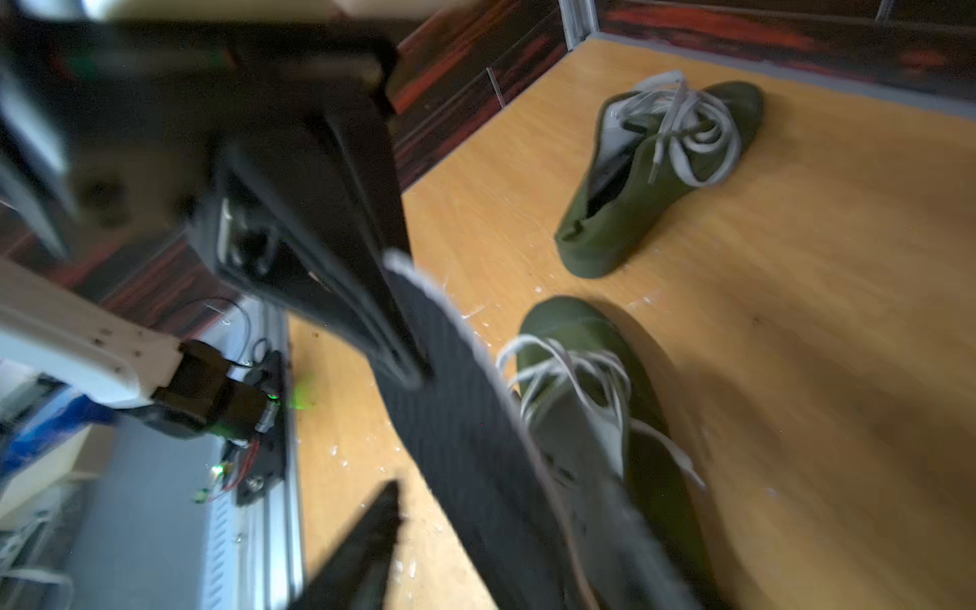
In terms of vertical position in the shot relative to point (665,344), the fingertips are further down.
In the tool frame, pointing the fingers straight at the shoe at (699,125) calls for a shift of 17.7 cm to the right and 8.4 cm up.
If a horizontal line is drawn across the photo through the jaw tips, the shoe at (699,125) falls above it.
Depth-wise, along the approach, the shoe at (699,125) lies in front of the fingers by 26.6 cm.
